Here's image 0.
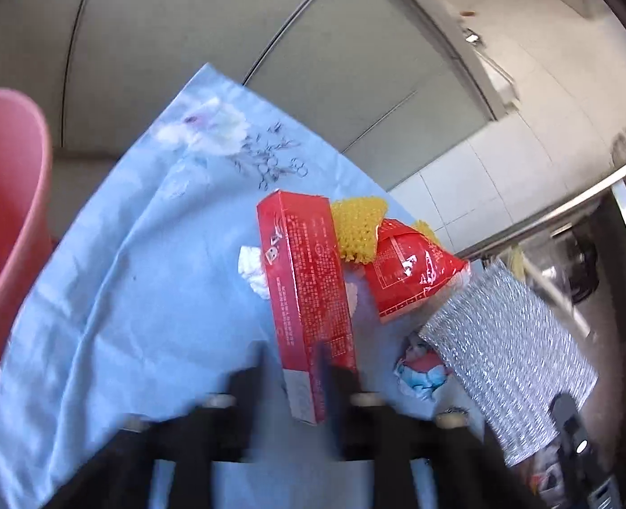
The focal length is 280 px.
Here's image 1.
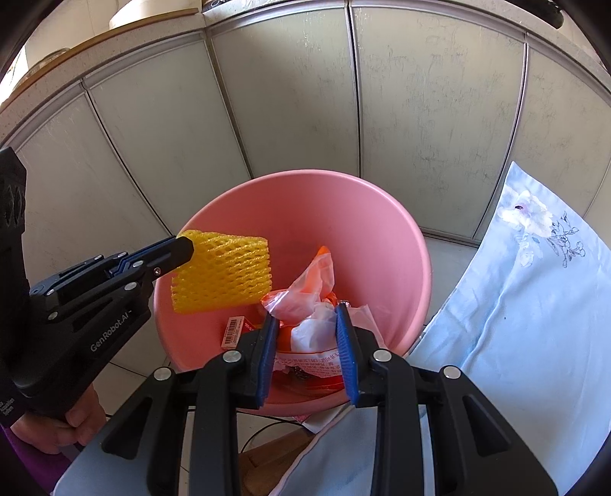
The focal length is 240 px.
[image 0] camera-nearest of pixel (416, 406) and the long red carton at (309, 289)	long red carton at (309, 289)
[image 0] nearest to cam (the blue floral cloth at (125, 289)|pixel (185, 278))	blue floral cloth at (125, 289)
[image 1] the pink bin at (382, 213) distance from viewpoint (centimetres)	20.8
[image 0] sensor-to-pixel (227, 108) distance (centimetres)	22.0
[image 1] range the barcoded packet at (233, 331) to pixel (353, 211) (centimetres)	17.5
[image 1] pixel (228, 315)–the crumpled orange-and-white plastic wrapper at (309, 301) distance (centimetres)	16.6
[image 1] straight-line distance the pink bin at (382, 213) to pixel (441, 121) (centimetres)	42.1
